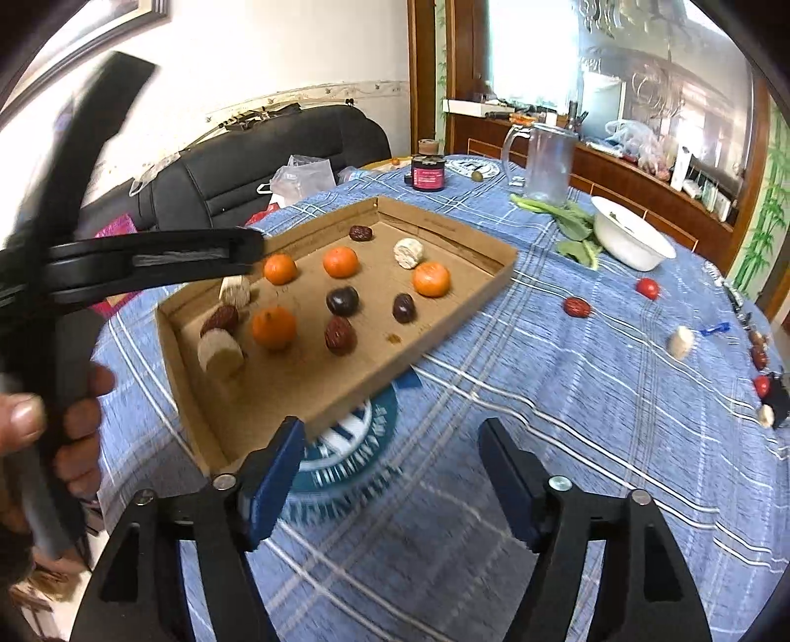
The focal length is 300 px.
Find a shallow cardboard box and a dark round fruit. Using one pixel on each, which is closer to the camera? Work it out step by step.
Shallow cardboard box: at (228, 420), depth ~ 18.9 cm
Dark round fruit: at (344, 300), depth ~ 24.3 cm
Compare the depths: 18.9 < 24.3
Answer: shallow cardboard box
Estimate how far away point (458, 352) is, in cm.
23.0
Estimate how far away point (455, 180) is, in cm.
50.9
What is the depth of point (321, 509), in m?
0.152
